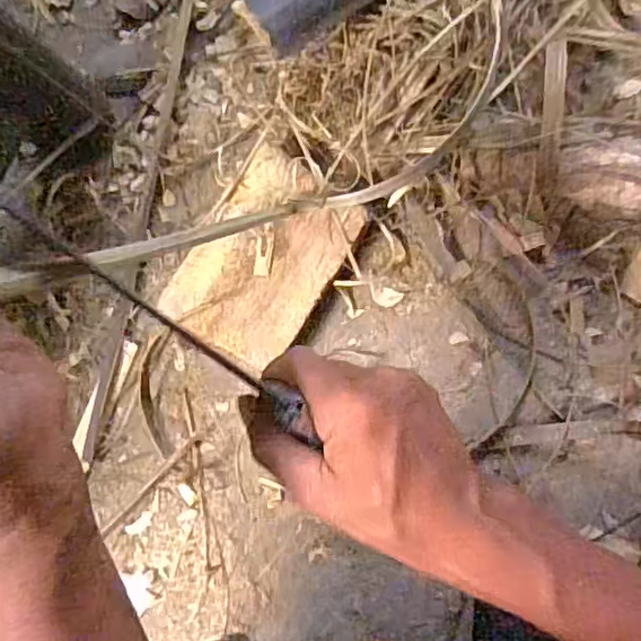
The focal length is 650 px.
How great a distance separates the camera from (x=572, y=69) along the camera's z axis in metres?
0.55

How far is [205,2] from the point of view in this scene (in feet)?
1.94

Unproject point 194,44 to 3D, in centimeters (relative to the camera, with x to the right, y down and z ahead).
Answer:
(-11.3, -24.7, 59.1)

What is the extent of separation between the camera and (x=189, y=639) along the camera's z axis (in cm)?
55.4

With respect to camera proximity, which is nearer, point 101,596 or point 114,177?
point 101,596

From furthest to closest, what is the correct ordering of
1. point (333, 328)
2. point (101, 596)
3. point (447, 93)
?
point (333, 328) > point (447, 93) > point (101, 596)

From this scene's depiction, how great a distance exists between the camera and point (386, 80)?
20.20 inches

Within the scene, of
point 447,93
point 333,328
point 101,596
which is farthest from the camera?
point 333,328

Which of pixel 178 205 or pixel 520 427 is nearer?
pixel 520 427

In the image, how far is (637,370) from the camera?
528mm

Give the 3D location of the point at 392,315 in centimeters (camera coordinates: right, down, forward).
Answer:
(6.1, -0.4, 55.9)

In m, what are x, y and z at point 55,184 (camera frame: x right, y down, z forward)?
(-0.227, -0.116, 0.561)

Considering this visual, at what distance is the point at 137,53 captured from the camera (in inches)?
23.47

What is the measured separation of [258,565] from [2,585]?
0.37 m

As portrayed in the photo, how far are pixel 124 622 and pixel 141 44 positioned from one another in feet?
1.69

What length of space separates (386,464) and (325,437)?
0.03 metres

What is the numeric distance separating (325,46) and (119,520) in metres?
0.44

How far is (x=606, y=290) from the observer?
0.54 meters

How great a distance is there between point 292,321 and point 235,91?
0.22m

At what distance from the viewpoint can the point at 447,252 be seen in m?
0.54

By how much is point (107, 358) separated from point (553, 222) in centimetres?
40.0

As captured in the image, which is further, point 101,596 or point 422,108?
point 422,108

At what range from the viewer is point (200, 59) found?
23.21 inches
